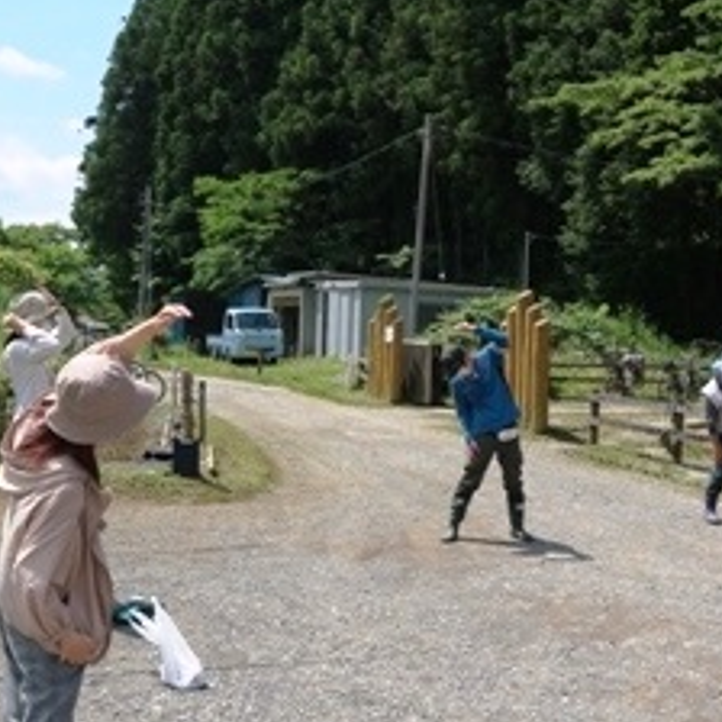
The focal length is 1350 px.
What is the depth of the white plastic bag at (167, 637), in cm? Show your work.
Endpoints: (134, 596), (192, 688)
True size ~ 33.9 cm
Size in pixels = sqrt((192 - 134)**2 + (688 - 596)**2) = 109 px
Distance from the camera = focal length * true size / size in pixels = 1350 * 33.9 / 109 = 419.9 cm
